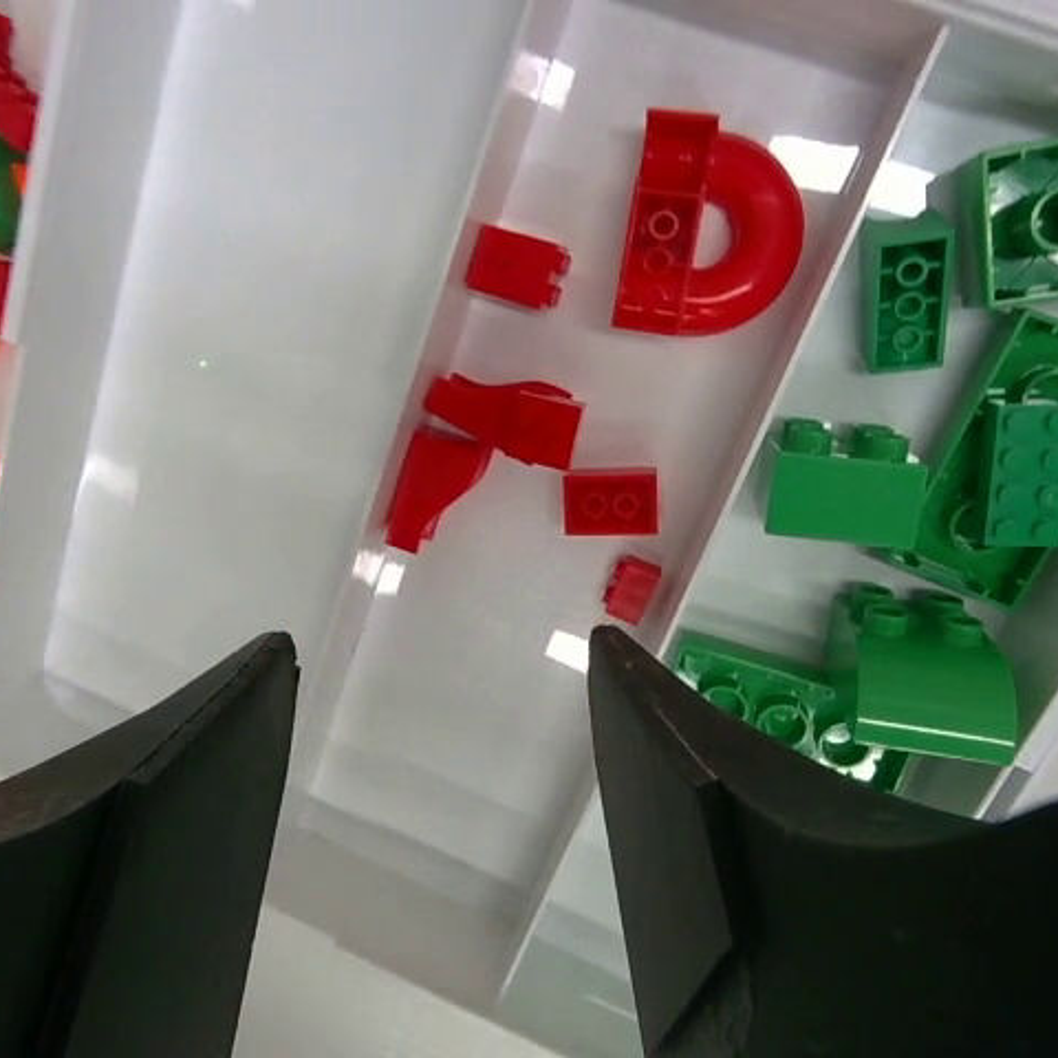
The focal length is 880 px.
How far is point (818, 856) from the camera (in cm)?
5.1
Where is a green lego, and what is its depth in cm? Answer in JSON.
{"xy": [904, 254], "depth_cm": 18.7}
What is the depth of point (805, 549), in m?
0.23
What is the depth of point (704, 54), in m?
0.20
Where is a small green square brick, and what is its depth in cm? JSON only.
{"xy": [1032, 439], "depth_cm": 18.6}
